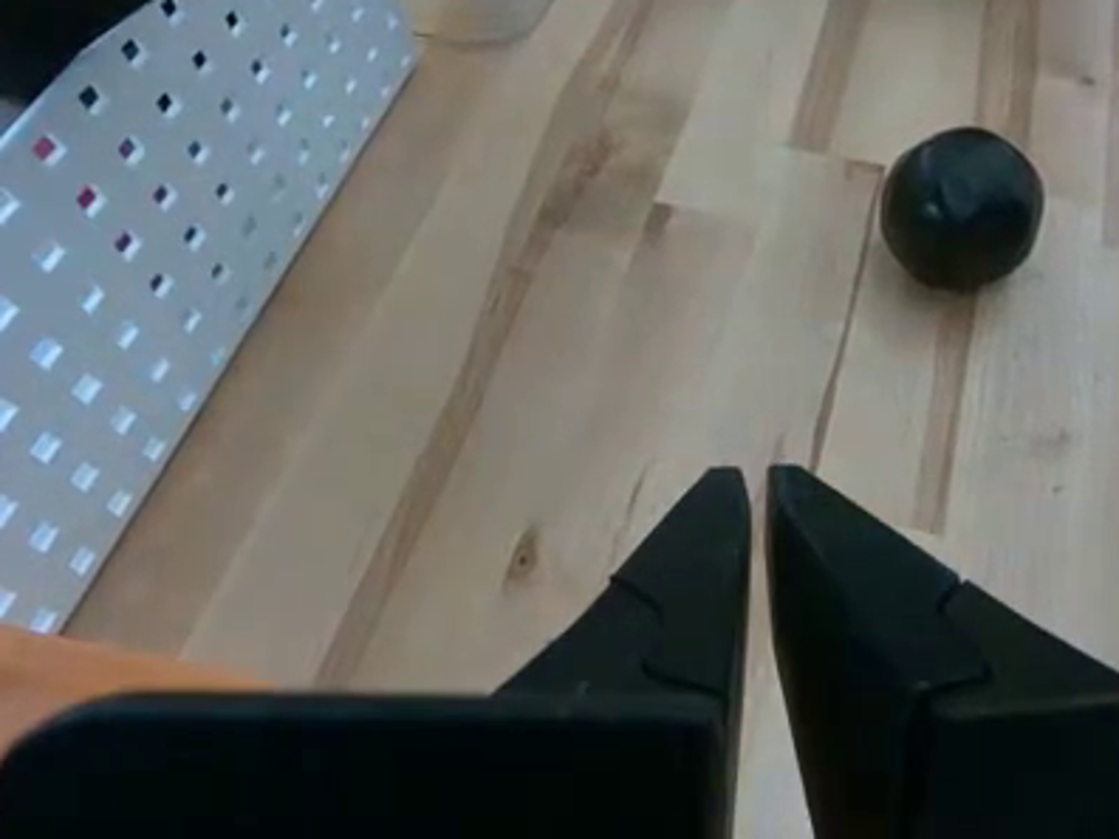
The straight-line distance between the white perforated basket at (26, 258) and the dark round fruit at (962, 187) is 28.0 centimeters.
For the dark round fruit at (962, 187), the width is 5.5 centimeters.
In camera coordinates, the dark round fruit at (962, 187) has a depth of 31.1 centimeters.
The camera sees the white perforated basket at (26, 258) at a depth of 24.0 centimeters.
